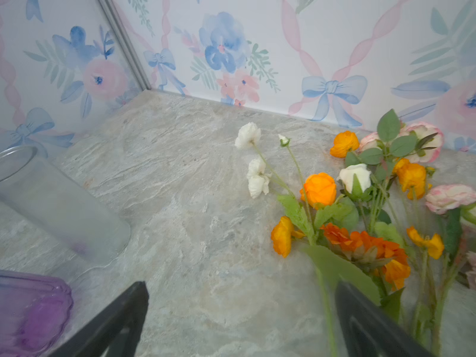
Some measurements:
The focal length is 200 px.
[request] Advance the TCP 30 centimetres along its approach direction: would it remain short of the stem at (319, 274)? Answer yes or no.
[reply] no
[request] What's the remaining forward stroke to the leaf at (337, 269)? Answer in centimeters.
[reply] 11.0 centimetres
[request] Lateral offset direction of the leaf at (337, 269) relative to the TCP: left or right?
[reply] right
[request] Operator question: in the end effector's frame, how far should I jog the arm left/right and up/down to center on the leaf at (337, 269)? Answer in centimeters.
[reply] right by 12.0 centimetres; down by 11.8 centimetres
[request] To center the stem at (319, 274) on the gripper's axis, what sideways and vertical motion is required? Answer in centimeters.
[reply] right by 11.4 centimetres; down by 15.6 centimetres
